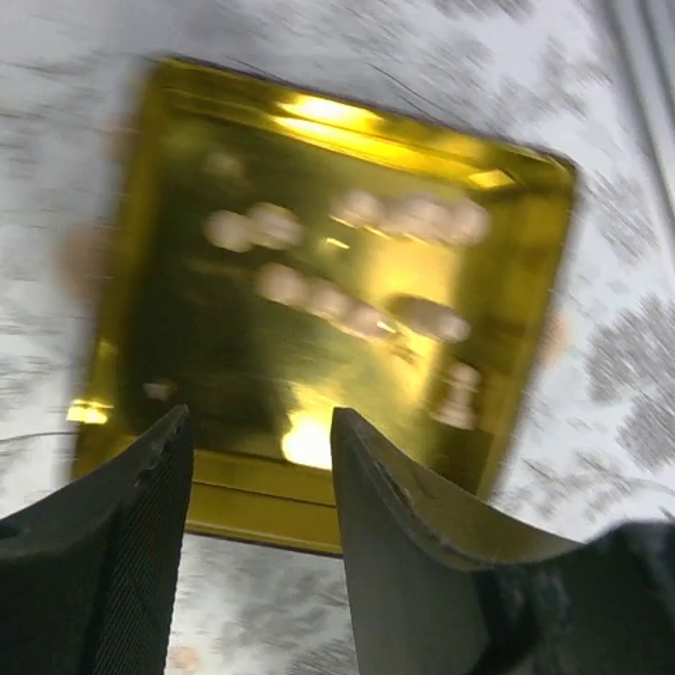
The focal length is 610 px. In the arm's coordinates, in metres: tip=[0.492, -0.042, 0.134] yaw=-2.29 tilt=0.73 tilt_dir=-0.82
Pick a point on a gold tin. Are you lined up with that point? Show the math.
Gold tin: pixel (232, 338)
Going straight down, the gripper lands at: (241, 342)
Gap right in the picture ~ -0.004 m
Gap up in the picture ~ 0.002 m
Picture right, in the arm's axes = (cos(yaw), sin(yaw)) = (cos(-2.29), sin(-2.29)) = (-0.659, -0.752)
Picture up, in the arm's axes = (-sin(yaw), cos(yaw)) = (0.752, -0.659)
Move = gap right * picture right + gap up * picture up = -0.004 * (-0.659, -0.752) + 0.002 * (0.752, -0.659) = (0.004, 0.002) m
Target = tip + move = (0.492, -0.042) + (0.004, 0.002) = (0.496, -0.040) m
Distance to move = sqrt(0.004**2 + 0.002**2) = 0.004 m
Lined up (within 0.02 m)? 0.004 < 0.02, so yes
